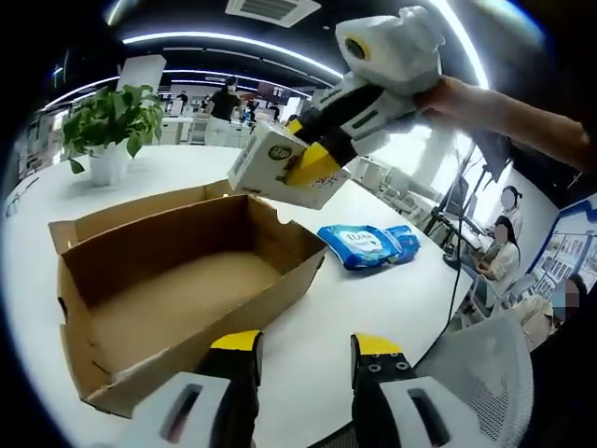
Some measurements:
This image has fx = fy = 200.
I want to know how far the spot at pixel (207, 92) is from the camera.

400.1cm

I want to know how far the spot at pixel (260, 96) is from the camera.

238.5cm

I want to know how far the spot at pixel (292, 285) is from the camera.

20.7cm

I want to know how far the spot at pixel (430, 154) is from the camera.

358.7cm

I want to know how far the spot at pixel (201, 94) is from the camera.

394.4cm

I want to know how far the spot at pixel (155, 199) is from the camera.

27.9cm

